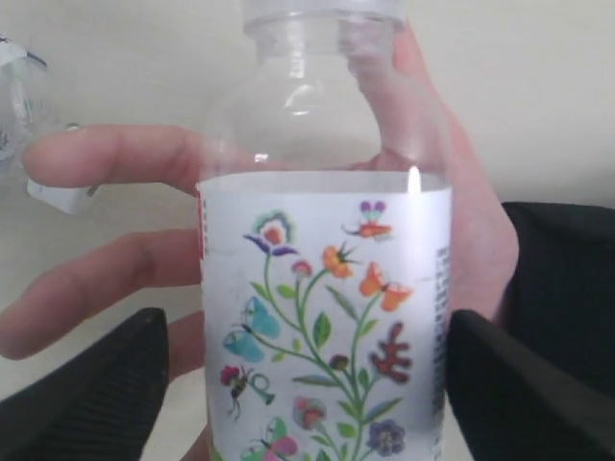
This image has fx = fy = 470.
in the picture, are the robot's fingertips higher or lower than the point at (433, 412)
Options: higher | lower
higher
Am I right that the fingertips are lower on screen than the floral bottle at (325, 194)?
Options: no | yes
yes
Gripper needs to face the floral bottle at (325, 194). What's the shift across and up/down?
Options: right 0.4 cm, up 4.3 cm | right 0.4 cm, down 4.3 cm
right 0.4 cm, up 4.3 cm
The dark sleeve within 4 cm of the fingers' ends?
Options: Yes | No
No
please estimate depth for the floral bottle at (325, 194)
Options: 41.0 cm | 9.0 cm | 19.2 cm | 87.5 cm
9.0 cm
